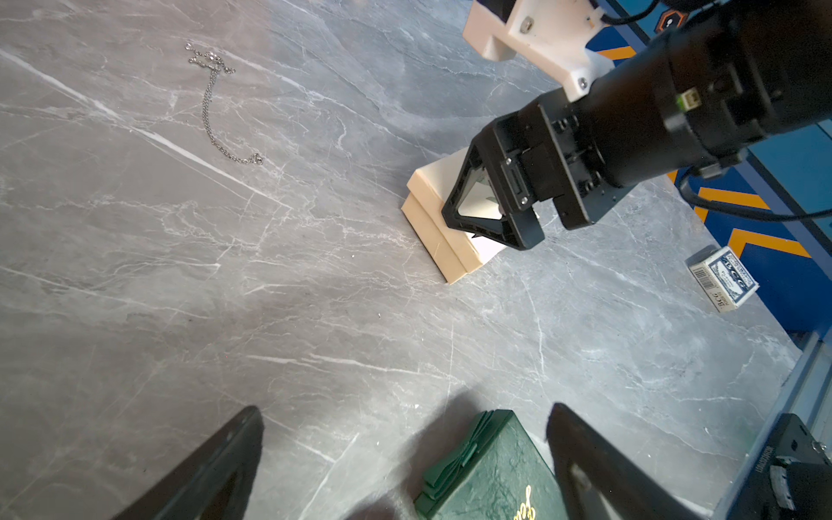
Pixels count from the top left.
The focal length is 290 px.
[request] If I'm the end effector, what's the offset to the green case near (492, 479) from my fingertips? (in m) Count right and up and forward as positive.
[reply] 0.054, -0.113, 0.041
